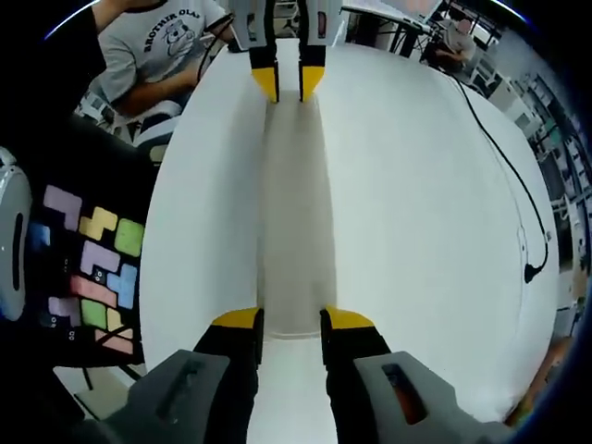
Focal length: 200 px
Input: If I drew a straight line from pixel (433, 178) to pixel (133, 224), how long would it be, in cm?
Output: Best guess: 36 centimetres.
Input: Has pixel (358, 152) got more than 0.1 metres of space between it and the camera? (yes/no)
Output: yes
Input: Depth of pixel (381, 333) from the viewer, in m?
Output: Maybe 0.14 metres.
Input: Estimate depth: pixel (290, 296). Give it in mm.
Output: Its depth is about 114 millimetres.
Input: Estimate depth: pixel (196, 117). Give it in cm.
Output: I'd say 21 centimetres.
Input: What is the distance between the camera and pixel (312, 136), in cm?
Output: Depth: 15 centimetres.
